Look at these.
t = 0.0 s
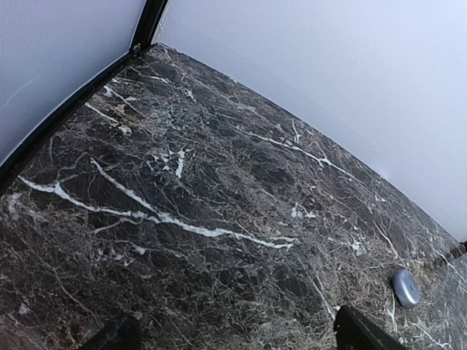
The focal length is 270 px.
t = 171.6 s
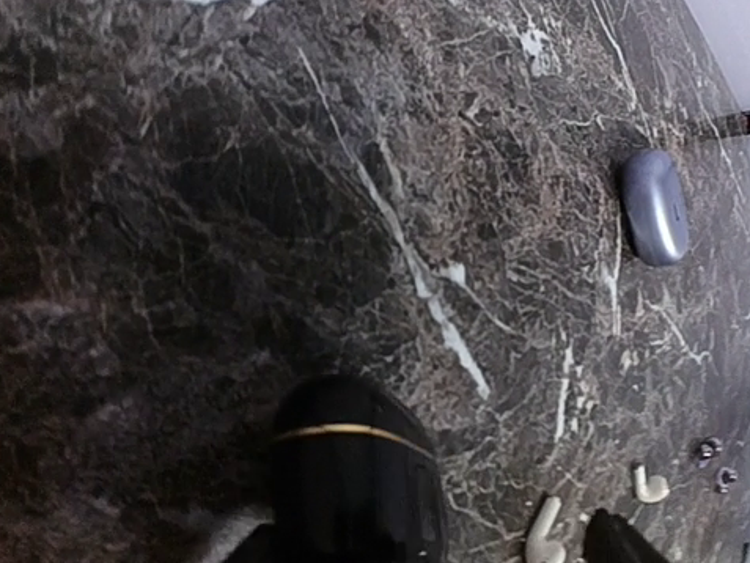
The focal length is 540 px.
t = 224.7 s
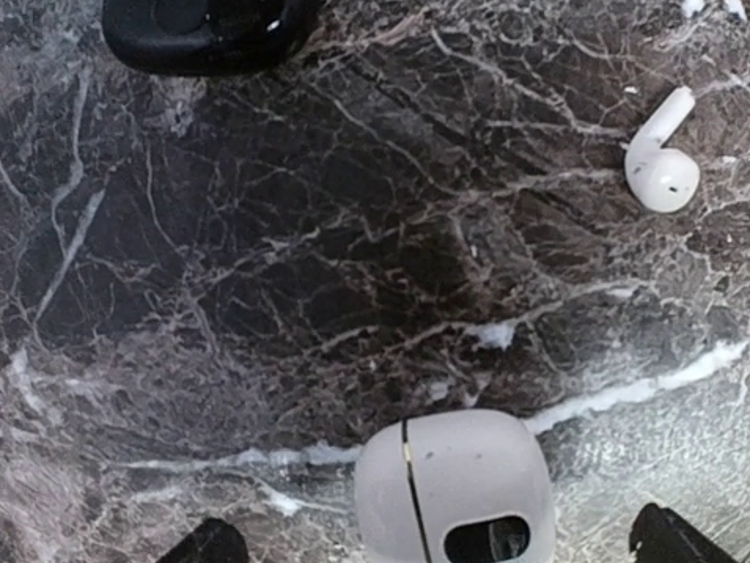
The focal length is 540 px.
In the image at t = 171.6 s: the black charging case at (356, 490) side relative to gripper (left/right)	Left.
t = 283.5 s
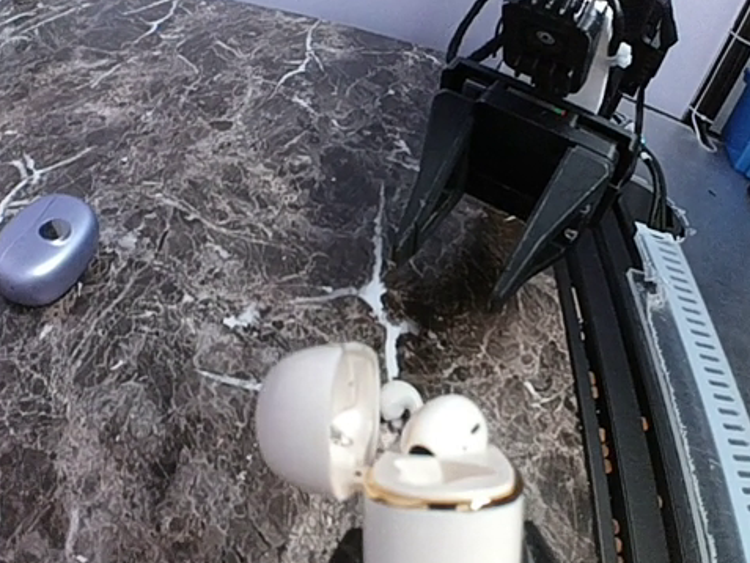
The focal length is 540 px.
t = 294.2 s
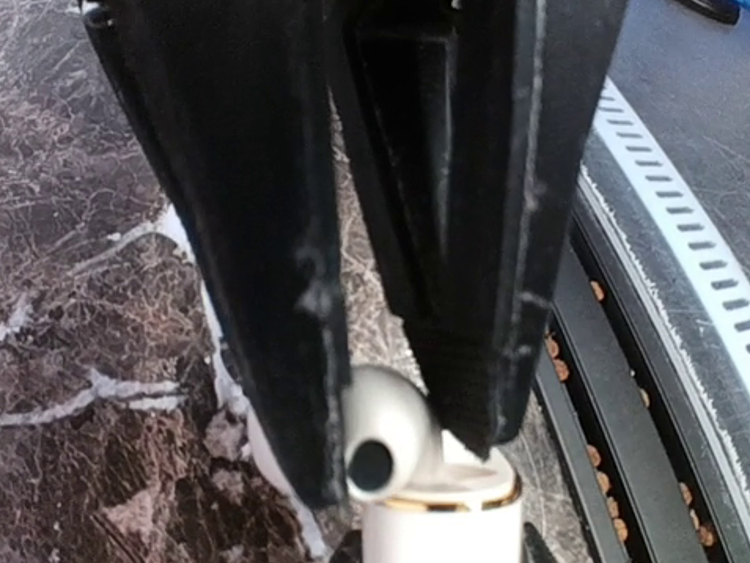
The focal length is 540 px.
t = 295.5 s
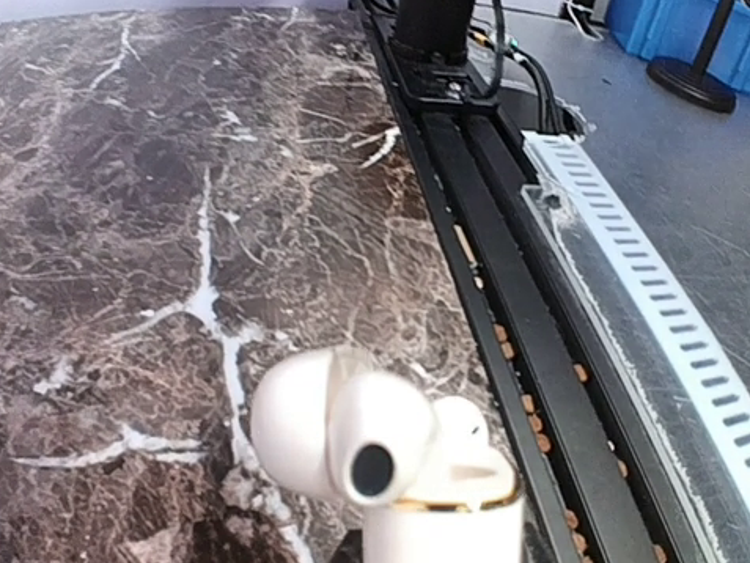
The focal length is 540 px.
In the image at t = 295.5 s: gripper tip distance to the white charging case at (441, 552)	3.9 centimeters.
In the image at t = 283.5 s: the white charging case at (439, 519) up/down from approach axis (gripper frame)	3.5 centimeters up.
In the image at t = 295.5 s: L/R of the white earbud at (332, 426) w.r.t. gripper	Left.
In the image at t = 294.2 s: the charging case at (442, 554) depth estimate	5.8 centimeters.
